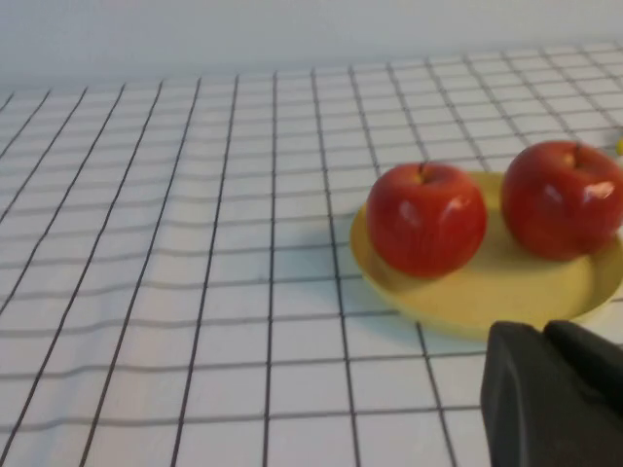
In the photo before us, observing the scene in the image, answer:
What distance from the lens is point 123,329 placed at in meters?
0.400

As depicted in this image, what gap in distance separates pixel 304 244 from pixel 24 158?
0.349 metres

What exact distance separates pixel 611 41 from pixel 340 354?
628mm

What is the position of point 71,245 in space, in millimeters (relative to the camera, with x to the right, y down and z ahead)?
(-195, 4, 488)

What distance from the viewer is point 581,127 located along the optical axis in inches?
22.78

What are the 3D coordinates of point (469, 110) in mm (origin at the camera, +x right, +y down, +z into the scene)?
(173, -140, 631)

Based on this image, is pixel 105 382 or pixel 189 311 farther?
pixel 189 311

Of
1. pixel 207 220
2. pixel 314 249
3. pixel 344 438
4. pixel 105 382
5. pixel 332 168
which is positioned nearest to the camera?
pixel 344 438

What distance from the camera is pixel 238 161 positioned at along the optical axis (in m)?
0.581

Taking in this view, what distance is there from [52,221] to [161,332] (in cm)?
19.6

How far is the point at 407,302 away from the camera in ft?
1.290

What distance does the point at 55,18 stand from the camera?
2.408 ft

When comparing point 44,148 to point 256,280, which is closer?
point 256,280

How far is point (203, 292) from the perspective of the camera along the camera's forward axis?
425mm

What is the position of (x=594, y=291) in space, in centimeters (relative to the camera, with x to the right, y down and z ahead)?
(18.7, 3.3, 38.7)

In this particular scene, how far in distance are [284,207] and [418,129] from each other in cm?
18.6

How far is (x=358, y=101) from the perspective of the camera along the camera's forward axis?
673 millimetres

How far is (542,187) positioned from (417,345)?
0.131 meters

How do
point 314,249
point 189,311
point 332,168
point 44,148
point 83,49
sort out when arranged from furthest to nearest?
point 83,49
point 44,148
point 332,168
point 314,249
point 189,311

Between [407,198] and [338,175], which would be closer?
[407,198]

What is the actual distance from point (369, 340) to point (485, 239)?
5.22 inches

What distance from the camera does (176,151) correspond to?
1.997 ft

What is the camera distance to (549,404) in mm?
82
